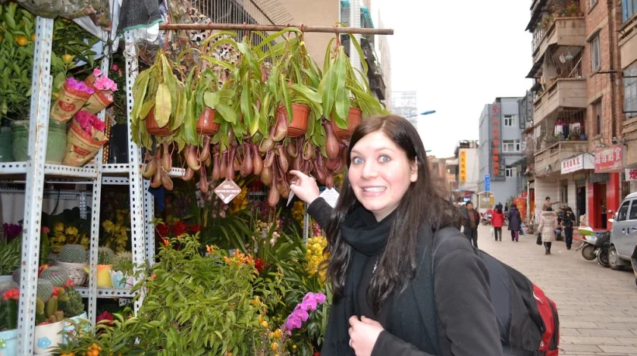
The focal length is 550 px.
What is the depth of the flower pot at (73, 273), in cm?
355.9
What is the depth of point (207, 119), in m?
2.895
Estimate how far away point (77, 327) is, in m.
2.953
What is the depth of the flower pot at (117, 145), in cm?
339.3
